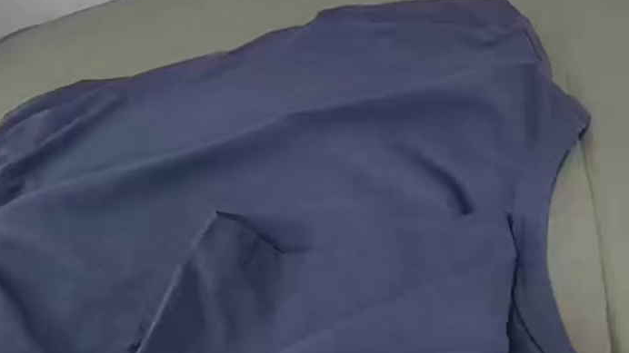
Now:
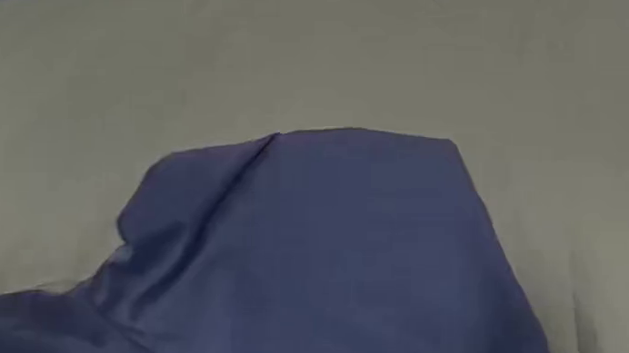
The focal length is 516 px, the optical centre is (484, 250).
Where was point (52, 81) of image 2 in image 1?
[165, 46]
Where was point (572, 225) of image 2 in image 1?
[569, 74]
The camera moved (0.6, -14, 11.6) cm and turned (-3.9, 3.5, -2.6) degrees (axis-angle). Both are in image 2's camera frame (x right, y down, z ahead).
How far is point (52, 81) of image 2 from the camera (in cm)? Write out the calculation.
Same point in image 1: (165, 46)
Lens distortion: too large to triangulate
Depth by eye: about 36.5 cm
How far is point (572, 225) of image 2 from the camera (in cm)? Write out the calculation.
Same point in image 1: (569, 74)
Lens distortion: too large to triangulate
Depth by eye: about 24.1 cm
